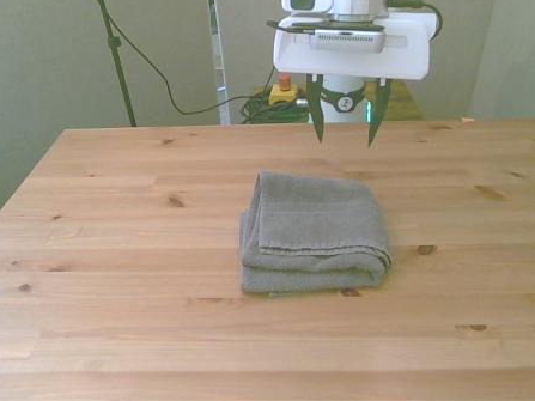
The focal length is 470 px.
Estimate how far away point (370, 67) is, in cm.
59.8
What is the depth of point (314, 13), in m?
0.585
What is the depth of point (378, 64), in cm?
59.3
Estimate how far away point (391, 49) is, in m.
0.583
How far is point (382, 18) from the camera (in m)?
0.571
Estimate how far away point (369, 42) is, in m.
0.588
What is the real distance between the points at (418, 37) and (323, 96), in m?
0.141
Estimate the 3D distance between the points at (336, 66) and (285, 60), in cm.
6.8
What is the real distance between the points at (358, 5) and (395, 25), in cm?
5.7
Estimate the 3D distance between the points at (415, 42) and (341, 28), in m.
0.093
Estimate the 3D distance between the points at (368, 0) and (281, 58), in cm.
13.3
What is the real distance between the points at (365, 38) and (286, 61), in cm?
10.6
